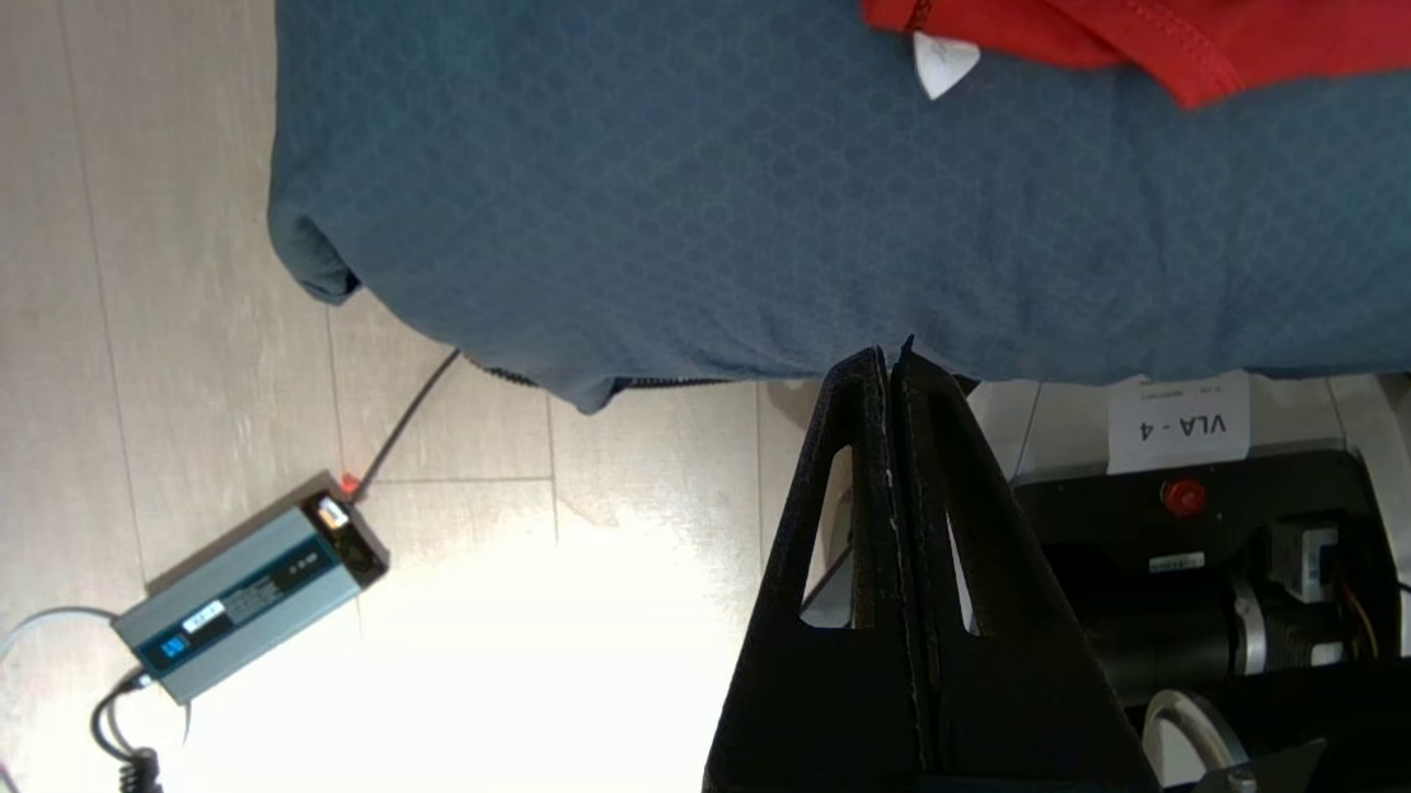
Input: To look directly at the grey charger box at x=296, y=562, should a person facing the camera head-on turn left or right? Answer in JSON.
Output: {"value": "right"}
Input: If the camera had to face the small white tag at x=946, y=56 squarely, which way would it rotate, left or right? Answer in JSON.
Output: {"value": "right"}
